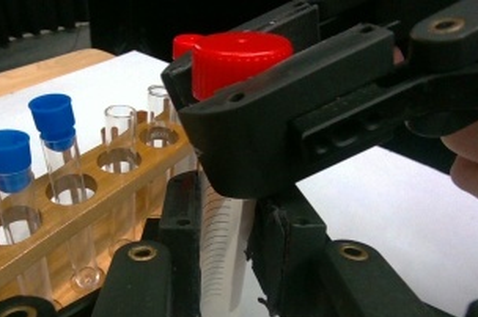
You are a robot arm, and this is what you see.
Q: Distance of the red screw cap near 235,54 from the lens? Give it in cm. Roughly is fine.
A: 6 centimeters
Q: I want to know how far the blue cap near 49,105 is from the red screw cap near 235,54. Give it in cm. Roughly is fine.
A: 10 centimeters
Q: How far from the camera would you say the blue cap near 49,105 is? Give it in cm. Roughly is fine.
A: 13 centimeters
